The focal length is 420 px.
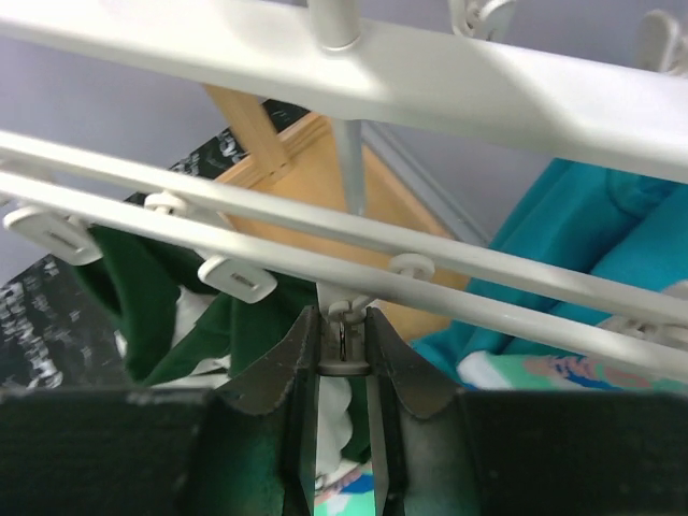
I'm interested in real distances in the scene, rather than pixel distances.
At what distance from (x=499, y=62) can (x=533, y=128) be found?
0.021m

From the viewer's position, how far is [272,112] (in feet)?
2.328

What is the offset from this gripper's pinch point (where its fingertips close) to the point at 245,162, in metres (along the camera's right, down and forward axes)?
(-0.150, -0.167, 0.472)

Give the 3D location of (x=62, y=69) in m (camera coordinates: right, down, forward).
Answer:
(-0.341, -0.231, 0.497)

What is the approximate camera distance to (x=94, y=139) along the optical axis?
587mm

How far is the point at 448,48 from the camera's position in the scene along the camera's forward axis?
0.375 feet

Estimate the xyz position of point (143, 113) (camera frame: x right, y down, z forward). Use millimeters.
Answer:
(-296, -216, 604)

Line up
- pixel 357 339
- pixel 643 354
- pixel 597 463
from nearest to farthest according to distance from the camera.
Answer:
pixel 597 463 → pixel 643 354 → pixel 357 339

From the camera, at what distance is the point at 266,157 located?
609mm

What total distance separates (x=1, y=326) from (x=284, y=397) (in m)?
0.797

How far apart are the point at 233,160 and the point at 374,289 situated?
0.631 m

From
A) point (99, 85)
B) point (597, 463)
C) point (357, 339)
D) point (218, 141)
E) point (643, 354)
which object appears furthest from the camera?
point (218, 141)

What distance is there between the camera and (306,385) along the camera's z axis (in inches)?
3.19

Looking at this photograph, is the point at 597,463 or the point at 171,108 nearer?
the point at 597,463

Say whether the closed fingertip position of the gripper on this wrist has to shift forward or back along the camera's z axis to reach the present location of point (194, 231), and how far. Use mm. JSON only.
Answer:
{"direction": "back", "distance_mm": 31}

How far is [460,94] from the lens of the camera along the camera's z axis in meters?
0.110

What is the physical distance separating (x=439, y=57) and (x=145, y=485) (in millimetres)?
117

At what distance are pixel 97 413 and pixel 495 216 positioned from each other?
1.806 feet

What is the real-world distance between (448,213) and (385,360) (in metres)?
0.521

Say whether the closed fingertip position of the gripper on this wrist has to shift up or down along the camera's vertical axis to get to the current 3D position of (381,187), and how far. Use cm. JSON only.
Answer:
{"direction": "up", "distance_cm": 12.5}

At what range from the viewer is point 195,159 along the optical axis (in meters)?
0.706

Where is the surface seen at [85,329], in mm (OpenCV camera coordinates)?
(-398, 101, 632)

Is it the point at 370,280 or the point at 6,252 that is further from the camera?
the point at 6,252

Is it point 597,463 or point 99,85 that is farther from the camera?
point 99,85

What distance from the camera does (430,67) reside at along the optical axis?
0.371 feet

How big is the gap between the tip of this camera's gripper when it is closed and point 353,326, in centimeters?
1.3

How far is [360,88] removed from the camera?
4.42 inches
